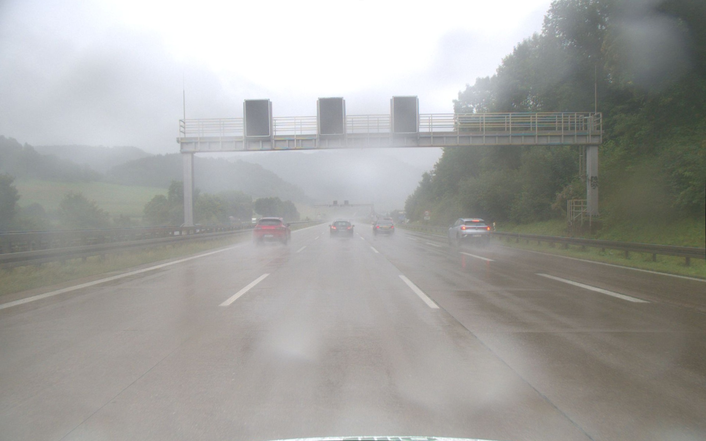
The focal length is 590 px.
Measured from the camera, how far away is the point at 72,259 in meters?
15.8

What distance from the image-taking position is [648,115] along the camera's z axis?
34.7 metres

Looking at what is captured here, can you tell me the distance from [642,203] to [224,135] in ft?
74.0

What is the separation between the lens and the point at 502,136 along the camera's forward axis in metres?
34.1

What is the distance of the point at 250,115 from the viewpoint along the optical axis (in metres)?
33.3

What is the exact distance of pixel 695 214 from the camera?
25.9 meters

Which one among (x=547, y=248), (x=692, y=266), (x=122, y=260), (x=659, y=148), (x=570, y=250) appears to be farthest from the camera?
(x=659, y=148)

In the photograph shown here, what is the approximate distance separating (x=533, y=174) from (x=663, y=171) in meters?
19.3

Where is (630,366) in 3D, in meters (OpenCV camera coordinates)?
(2.89, 1.51, 6.32)

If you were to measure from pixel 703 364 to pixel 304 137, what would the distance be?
2871 cm

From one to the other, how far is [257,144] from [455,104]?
446 inches

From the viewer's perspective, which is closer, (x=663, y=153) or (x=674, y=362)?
(x=674, y=362)

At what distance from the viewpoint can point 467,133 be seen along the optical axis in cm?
3398

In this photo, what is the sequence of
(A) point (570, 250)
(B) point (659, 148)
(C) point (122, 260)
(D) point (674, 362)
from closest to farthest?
1. (D) point (674, 362)
2. (C) point (122, 260)
3. (A) point (570, 250)
4. (B) point (659, 148)

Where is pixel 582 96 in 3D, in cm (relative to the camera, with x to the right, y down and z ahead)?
(1894, -971, 5022)

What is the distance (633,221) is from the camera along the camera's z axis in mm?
30954

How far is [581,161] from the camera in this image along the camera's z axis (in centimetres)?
4138

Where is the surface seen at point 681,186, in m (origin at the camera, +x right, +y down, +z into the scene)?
(14.15, -1.27, 26.06)

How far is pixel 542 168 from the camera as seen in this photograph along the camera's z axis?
148ft

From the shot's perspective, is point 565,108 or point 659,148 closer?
point 659,148

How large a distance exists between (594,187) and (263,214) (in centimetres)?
1915

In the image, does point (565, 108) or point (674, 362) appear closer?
point (674, 362)

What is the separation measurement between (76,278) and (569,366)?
12751 millimetres
